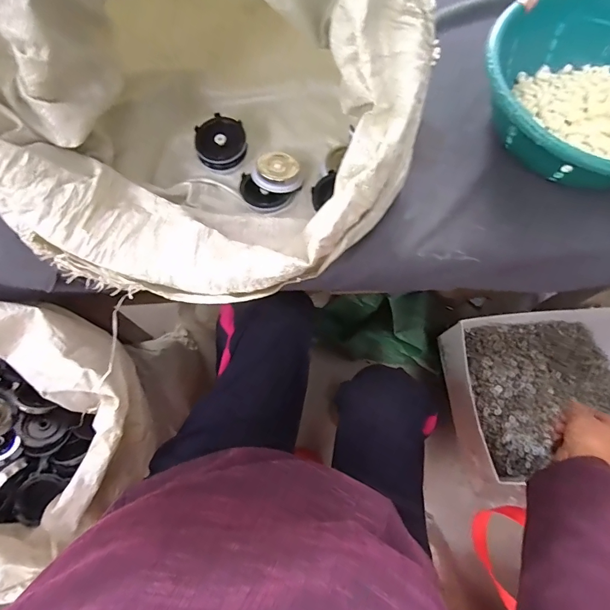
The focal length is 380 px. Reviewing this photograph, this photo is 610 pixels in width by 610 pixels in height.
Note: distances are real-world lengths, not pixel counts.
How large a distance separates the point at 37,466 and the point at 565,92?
2.779 feet

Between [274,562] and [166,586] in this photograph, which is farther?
[274,562]

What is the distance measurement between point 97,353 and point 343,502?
337 mm

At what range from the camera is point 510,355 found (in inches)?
27.26

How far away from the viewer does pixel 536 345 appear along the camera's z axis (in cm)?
71.6

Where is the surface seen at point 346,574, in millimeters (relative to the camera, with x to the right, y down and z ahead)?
(25, 164, 231)

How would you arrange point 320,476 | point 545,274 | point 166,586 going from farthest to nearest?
point 545,274
point 320,476
point 166,586

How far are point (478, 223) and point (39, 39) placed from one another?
435 millimetres

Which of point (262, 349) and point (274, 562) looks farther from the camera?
point (262, 349)

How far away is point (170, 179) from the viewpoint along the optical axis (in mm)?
455

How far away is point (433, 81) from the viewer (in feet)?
1.615

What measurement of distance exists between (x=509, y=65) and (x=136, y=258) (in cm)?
50.5

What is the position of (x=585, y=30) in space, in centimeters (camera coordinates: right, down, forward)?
(34.7, -33.8, 46.9)

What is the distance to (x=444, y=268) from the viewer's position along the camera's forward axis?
435 millimetres

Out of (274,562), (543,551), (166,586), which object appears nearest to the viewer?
(166,586)

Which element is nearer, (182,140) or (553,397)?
(182,140)

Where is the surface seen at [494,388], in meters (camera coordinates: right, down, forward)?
(0.334, 0.148, 0.671)

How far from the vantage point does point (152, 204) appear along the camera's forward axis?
0.385 meters

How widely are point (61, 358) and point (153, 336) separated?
47.2 centimetres

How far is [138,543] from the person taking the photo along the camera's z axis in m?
0.239

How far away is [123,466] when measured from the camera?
0.500 metres

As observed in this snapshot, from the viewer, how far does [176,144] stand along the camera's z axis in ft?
1.467

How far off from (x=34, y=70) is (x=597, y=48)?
623 mm
